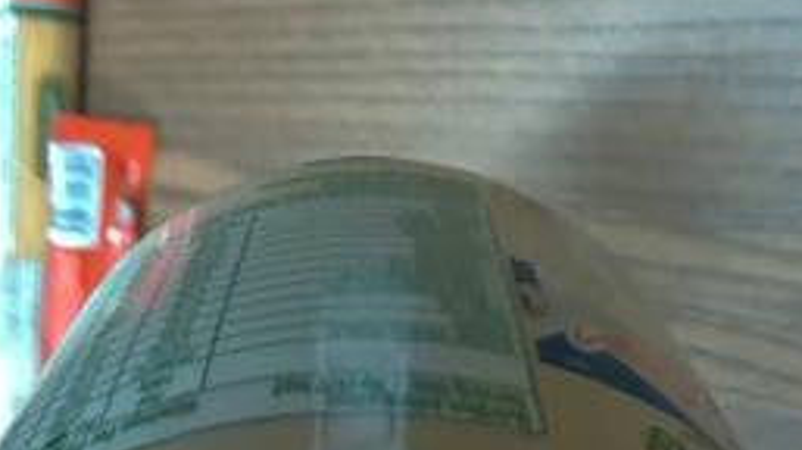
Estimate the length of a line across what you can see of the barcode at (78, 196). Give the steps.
True size ≈ 3.3 cm
Edges: (78, 145), (78, 245)
Size in the image = 245 - 145 = 100 px
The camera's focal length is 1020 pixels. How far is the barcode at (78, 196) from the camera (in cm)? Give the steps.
Depth = focal length * true size / size in the image = 1020 * 3.3 / 100 = 33.7 cm
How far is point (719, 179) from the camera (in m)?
0.294
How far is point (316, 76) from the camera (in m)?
0.324
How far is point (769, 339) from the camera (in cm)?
29.7
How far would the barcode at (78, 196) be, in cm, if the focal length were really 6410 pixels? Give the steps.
Depth = focal length * true size / size in the image = 6410 * 3.3 / 100 = 211.5 cm
